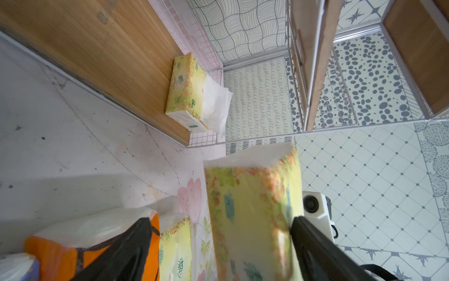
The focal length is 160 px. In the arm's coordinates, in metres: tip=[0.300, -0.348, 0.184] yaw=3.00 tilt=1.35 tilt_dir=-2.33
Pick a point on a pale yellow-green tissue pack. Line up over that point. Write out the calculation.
Pale yellow-green tissue pack: pixel (272, 207)
Going straight down, the gripper lands at: (216, 225)
Error right in the image ~ -0.012 m, ignoring height (the point only appears right of the landing spot because of the viewpoint)
Error up in the image ~ 0.008 m
Image right, in the arm's axes = (cos(yaw), sin(yaw)) = (cos(3.00), sin(3.00)) = (-0.990, 0.141)
Image up, in the arm's axes = (-sin(yaw), cos(yaw)) = (-0.141, -0.990)
Move = error right * image right + error up * image up = -0.012 * (-0.990, 0.141) + 0.008 * (-0.141, -0.990) = (0.011, -0.010) m
Target = tip + move = (0.300, -0.348) + (0.011, -0.010) = (0.311, -0.358) m
Distance to move = sqrt(0.011**2 + (-0.010)**2) = 0.015 m
Lined up before the move (within 0.02 m)? 0.015 < 0.02, so yes
